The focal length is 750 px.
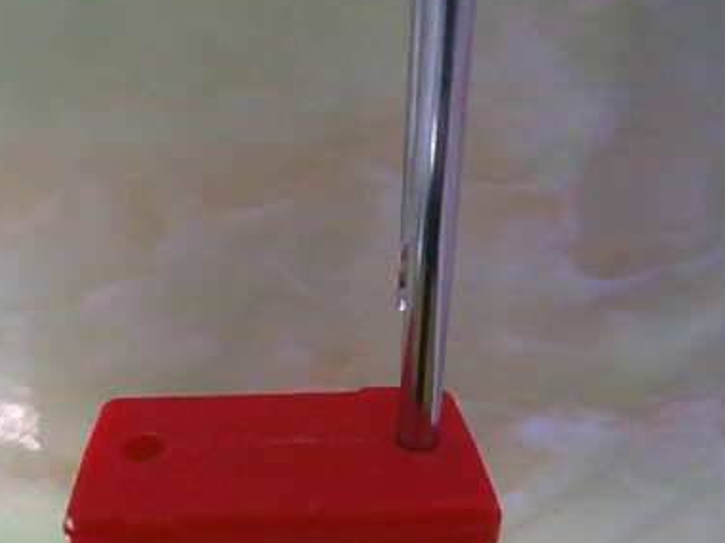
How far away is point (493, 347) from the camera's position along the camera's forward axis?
0.112 metres

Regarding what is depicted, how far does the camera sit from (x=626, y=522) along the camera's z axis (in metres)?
0.126

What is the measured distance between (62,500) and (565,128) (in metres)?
0.089

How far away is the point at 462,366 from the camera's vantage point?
111 millimetres

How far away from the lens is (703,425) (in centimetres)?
12.3

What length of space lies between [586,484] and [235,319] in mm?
63

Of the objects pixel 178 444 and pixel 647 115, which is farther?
pixel 647 115

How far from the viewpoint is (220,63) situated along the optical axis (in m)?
0.093

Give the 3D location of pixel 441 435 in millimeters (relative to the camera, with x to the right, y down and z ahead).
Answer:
(8, 16, 75)

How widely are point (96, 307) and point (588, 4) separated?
0.075 meters

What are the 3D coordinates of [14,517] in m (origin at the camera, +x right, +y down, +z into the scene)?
(-0.052, 0.037, 0.103)

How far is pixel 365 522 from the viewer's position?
0.212 ft

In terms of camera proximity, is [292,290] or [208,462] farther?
[292,290]

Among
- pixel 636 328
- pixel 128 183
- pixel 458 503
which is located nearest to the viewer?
pixel 458 503

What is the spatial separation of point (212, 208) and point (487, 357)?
0.046m

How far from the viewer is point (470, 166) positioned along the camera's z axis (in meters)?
0.103

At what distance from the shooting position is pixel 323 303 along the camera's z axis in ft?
0.342

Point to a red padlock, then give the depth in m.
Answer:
(283, 503), 0.064 m
